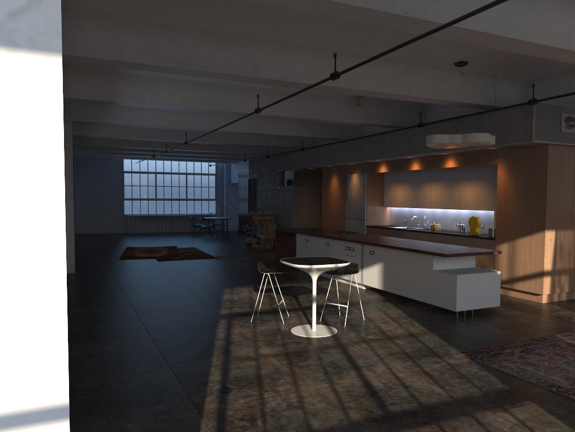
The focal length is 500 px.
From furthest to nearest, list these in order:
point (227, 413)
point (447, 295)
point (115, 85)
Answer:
point (115, 85) > point (447, 295) > point (227, 413)

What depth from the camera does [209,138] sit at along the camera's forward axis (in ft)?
50.9

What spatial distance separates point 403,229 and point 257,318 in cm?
563

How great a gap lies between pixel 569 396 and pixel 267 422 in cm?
274

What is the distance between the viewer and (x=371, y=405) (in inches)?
169

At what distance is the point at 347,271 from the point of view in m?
7.30

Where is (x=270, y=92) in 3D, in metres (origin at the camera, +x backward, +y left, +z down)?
(-10.21, 0.78, -2.75)

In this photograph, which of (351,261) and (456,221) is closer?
(351,261)

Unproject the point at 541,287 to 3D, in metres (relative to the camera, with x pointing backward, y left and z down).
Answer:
(-8.50, -3.98, 1.04)

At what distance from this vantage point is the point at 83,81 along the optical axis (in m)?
8.67

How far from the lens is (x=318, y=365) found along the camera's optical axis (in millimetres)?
5302

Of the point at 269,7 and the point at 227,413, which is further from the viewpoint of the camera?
the point at 269,7

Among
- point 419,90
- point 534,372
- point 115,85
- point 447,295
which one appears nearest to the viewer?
point 534,372

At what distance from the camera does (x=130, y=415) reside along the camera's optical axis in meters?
4.06

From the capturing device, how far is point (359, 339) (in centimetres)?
628

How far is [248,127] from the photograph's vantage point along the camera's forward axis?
42.8 ft

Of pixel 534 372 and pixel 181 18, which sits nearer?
pixel 534 372

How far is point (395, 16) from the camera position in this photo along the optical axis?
15.2ft

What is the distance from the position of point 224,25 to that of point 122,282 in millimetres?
6125

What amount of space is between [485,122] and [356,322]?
14.5ft

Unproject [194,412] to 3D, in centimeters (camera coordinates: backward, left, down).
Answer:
(-413, 95, 154)

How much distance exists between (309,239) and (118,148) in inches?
413

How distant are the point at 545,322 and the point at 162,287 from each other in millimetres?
6834
